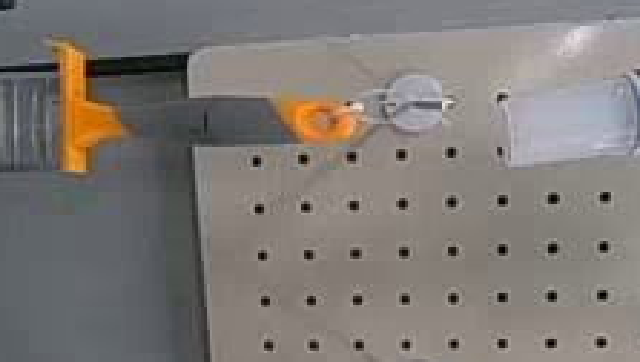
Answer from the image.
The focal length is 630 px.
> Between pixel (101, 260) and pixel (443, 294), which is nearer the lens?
pixel (443, 294)
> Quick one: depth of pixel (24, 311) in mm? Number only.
443
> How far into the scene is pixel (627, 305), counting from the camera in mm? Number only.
360
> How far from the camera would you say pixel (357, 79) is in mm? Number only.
368
